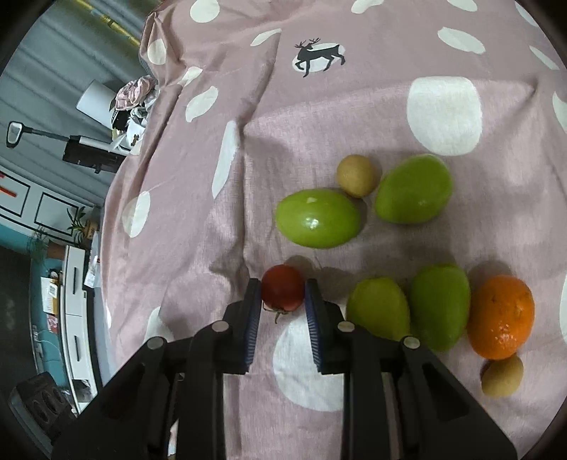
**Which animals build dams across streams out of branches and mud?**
Beavers.

**Tell me the distance from the camera to the green fruits @ <319, 218>. In inches, please. Use a full sentence.**
Seen from the camera, the green fruits @ <319, 218> lie at a depth of 4.4 in.

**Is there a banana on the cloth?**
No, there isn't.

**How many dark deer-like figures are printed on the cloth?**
Just one.

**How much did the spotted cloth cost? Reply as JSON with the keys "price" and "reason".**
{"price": null, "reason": "The photo doesn't show what the cloth cost."}

**Camera distance of the tomato @ <284, 288> (inches)? Use a full sentence.**
From the lens, the tomato @ <284, 288> is about 4.7 in away.

**If you measured straight from the tomato @ <284, 288> to the green fruits @ <319, 218> with a ruler, what would you get (inches)? Use a full sentence.**
From the tomato @ <284, 288> to the green fruits @ <319, 218> it is 1.7 in.

